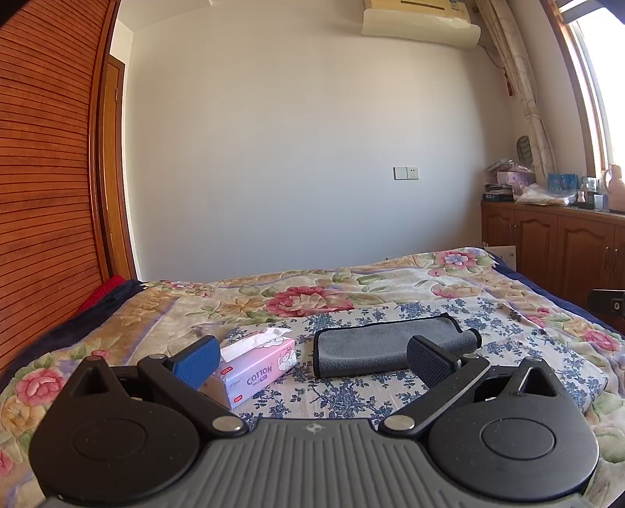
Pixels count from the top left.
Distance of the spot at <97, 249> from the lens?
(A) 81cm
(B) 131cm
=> A
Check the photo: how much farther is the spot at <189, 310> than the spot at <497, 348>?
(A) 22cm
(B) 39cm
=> B
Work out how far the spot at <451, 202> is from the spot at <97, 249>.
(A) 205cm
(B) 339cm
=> A
